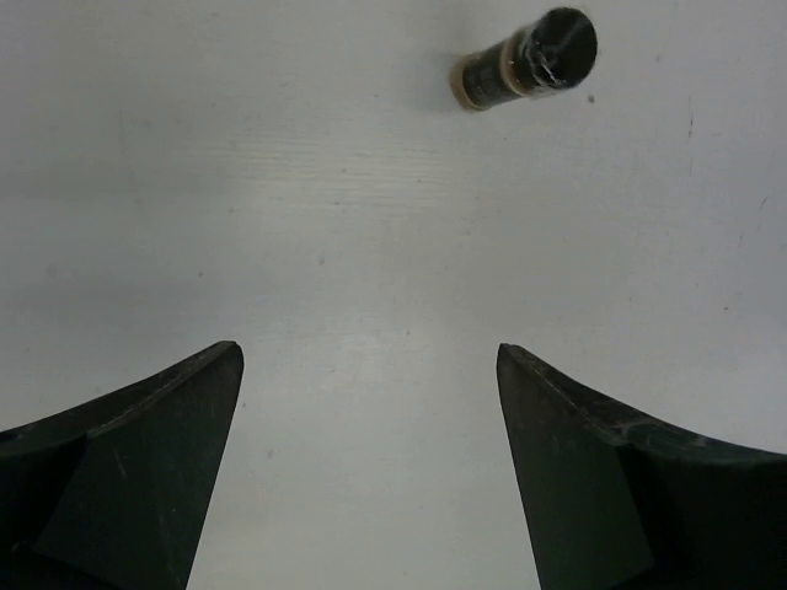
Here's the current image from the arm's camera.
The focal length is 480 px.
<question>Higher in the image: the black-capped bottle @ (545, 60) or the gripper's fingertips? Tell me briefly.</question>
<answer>In the image, the black-capped bottle @ (545, 60) appears higher than the gripper's fingertips.</answer>
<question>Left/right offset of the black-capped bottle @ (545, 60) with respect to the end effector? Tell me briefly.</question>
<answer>Taken left-right from the claw, the black-capped bottle @ (545, 60) is located 8.9 centimeters to the right.</answer>
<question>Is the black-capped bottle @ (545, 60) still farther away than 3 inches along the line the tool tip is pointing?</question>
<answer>yes</answer>
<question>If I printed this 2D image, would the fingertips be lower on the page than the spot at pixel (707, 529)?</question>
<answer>No.</answer>
